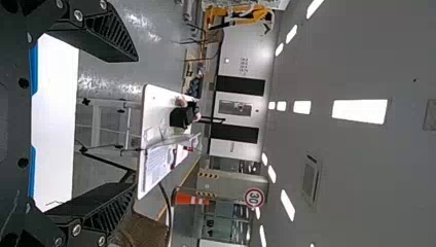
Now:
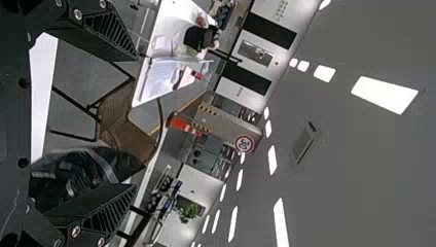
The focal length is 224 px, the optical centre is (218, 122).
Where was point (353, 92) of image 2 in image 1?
[333, 116]
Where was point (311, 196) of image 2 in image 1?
[340, 230]
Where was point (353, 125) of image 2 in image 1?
[347, 145]
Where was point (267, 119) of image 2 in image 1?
[268, 165]
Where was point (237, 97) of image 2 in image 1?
[231, 153]
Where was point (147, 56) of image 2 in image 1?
[142, 149]
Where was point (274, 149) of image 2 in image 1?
[285, 193]
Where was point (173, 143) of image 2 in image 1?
[183, 221]
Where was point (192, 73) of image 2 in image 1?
[184, 148]
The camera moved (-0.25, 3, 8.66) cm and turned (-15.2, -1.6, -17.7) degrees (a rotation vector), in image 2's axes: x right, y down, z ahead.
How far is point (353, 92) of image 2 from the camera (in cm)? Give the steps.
Match in image 1: (333, 116)
Lens distortion: small
With the camera's turn undone = (333, 116) rotated by (15.2, 1.6, 17.7) degrees = (349, 94)
Shift in x = 349 - 353 = -4 px, too small to triangulate
Estimated depth ≈ 324.4 cm
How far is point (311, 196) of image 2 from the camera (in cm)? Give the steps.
Match in image 1: (340, 230)
Lens distortion: small
With the camera's turn undone = (340, 230) rotated by (15.2, 1.6, 17.7) degrees = (308, 194)
Shift in x = 308 - 311 = -3 px, too small to triangulate
Estimated depth ≈ 312.5 cm
